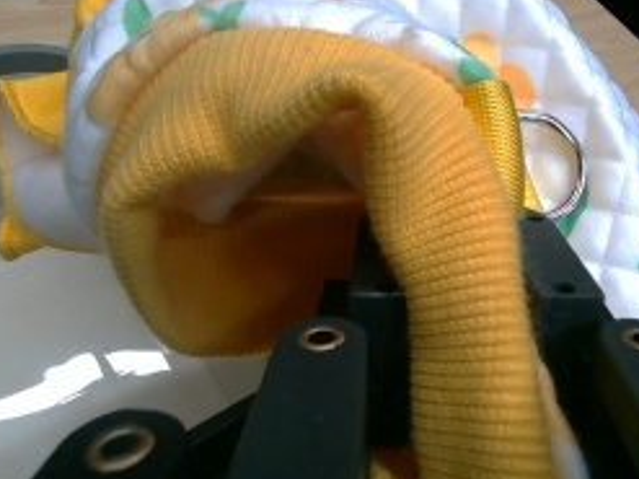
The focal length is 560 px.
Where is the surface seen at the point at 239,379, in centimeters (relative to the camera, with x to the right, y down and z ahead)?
(-3.5, 6.3, 26.4)

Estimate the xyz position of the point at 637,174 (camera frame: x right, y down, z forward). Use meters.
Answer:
(0.063, -0.013, 0.103)

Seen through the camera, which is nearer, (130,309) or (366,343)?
(366,343)

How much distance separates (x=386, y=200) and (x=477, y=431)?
0.031 m

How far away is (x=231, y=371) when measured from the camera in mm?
264

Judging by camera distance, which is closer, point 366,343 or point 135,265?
point 366,343

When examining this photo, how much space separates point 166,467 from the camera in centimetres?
6.0

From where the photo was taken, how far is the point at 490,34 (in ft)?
0.373

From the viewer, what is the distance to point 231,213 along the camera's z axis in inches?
4.11

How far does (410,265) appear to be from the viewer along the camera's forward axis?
73mm

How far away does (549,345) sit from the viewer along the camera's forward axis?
0.251 ft

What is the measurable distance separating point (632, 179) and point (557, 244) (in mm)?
30

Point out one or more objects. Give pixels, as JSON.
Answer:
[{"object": "small silver metal ring", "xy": [557, 164]}]

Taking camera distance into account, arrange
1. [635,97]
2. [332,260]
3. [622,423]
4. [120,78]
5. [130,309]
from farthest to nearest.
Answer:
1. [635,97]
2. [130,309]
3. [332,260]
4. [120,78]
5. [622,423]

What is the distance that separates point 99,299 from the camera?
271mm

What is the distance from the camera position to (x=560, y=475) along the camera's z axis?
0.202 ft

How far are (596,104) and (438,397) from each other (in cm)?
7.1

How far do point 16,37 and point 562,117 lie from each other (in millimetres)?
344
